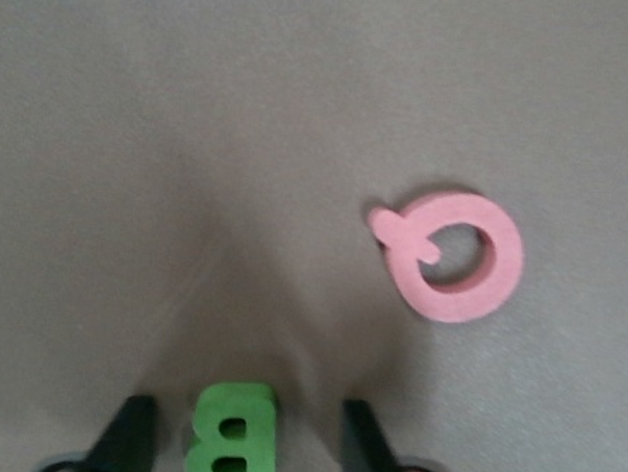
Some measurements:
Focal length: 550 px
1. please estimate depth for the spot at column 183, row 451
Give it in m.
roughly 0.150 m
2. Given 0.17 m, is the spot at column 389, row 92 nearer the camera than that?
yep
